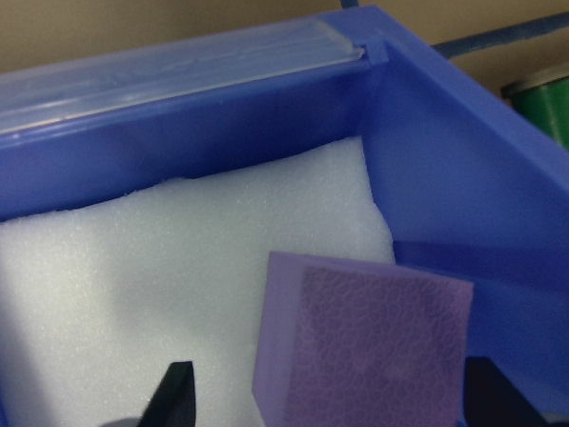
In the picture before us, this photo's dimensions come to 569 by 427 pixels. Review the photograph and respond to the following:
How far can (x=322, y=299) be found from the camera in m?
0.137

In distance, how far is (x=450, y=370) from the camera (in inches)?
5.72

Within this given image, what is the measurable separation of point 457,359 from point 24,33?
0.753 ft

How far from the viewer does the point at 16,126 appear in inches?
5.62

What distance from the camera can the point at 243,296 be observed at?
19.3 cm

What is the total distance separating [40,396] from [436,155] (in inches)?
6.99

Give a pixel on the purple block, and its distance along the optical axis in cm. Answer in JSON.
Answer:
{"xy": [364, 355], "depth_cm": 14.0}

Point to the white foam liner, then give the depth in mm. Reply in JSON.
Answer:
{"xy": [156, 297], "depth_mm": 186}

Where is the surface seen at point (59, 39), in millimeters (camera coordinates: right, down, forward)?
(-106, -82, 208)

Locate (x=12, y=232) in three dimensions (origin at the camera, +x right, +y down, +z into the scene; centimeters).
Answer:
(-10.6, 0.7, 17.5)

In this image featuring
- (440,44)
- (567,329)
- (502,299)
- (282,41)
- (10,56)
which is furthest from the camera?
(440,44)

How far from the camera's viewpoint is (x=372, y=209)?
205 mm

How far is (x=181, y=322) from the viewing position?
0.187 m

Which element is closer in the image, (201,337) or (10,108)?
(10,108)

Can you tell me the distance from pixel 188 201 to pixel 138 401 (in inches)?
3.36

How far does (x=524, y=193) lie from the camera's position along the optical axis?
4.74 inches

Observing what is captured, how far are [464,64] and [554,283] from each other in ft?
0.558

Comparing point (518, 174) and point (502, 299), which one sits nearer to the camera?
point (518, 174)

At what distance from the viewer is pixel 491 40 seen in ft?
0.833
